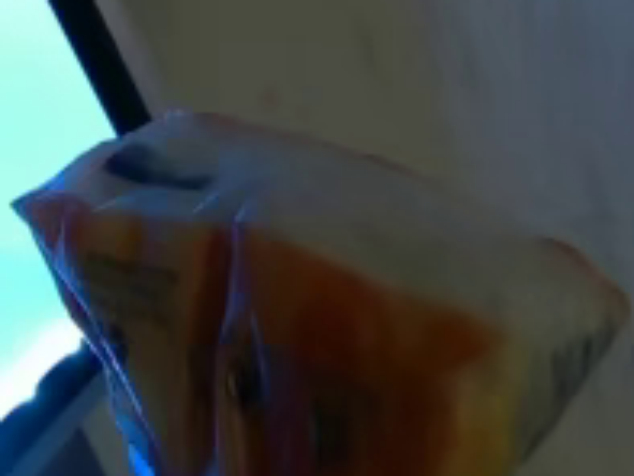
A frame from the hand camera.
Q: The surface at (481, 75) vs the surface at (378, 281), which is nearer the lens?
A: The surface at (378, 281)
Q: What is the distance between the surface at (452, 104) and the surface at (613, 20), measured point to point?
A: Approximately 1.4in
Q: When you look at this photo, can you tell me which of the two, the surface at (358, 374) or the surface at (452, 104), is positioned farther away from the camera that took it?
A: The surface at (452, 104)
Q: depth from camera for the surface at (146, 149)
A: Approximately 3.9in
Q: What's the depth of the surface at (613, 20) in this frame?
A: Approximately 7.3in
